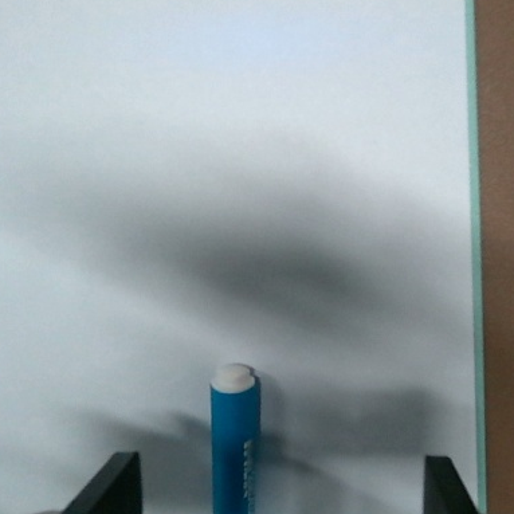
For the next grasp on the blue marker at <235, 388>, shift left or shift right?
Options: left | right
left
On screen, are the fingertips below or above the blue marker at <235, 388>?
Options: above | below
below
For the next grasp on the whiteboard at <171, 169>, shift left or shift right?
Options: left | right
left
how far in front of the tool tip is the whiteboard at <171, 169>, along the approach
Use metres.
0.023 m
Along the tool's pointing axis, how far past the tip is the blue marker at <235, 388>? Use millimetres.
18 mm
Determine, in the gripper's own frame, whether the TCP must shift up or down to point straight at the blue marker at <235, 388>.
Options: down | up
up
